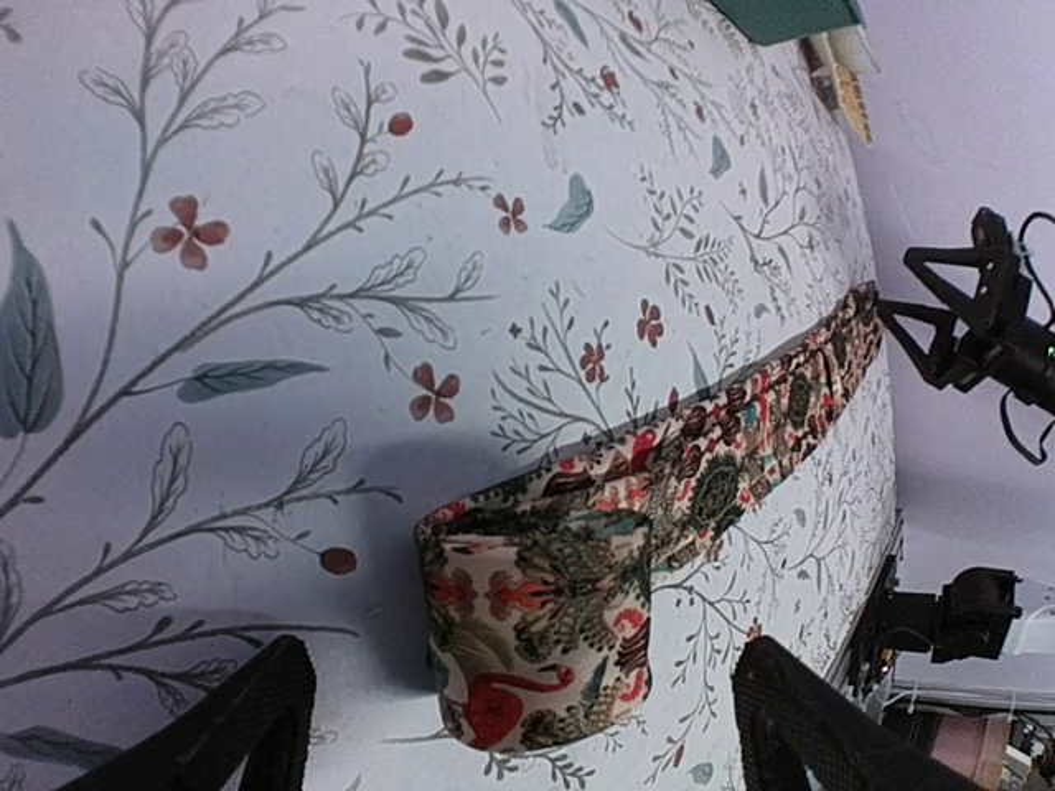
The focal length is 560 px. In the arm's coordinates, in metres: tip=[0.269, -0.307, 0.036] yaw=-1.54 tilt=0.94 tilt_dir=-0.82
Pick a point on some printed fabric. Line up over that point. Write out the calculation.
Printed fabric: pixel (539, 567)
Spot straight below the gripper: (517, 669)
Gap right in the picture: about 0.003 m
Gap up in the picture: about 0.020 m
Picture right, in the arm's axes = (cos(yaw), sin(yaw)) = (cos(-1.54), sin(-1.54)) = (0.031, -1.000)
Picture up, in the arm's axes = (-sin(yaw), cos(yaw)) = (1.000, 0.031)
Move = gap right * picture right + gap up * picture up = 0.003 * (0.031, -1.000) + 0.020 * (1.000, 0.031) = (0.020, -0.002) m
Goal = tip + move = (0.269, -0.307) + (0.020, -0.002) = (0.289, -0.309) m
Distance to move = sqrt(0.020^2 + (-0.002)^2) = 0.02010 m
Already lined up (within 0.02 m)? 0.02010 >= 0.02, so no
